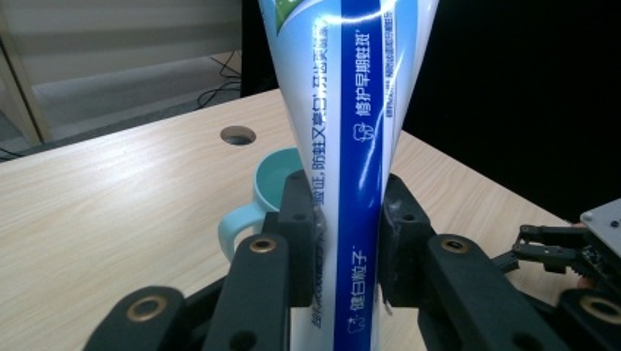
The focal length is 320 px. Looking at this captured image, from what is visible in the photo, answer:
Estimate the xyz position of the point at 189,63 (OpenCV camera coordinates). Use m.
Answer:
(-0.806, -0.753, 2.131)

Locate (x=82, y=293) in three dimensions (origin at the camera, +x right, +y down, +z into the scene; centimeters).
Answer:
(-17.4, 9.1, 24.2)

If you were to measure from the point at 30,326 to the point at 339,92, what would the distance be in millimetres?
273

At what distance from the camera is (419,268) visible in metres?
0.079

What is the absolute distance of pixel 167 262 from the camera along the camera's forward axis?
27.6cm

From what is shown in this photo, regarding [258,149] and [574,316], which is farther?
[258,149]

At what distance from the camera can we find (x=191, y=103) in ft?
5.780

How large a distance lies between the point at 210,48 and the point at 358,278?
1.827 metres

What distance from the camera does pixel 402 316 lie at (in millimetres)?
281

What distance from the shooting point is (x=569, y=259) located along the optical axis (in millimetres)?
285

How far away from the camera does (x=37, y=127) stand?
125.6 centimetres

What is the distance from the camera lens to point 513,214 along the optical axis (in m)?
0.432

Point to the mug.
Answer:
(267,198)

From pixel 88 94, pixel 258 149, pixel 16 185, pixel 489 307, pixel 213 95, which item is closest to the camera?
pixel 489 307

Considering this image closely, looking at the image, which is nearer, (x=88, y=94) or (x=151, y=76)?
(x=88, y=94)

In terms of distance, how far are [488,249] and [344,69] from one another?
0.368 m

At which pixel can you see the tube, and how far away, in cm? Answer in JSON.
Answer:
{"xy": [352, 146], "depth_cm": 8.4}

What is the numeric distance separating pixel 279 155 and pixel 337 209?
0.601 feet

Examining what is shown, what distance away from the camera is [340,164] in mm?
85
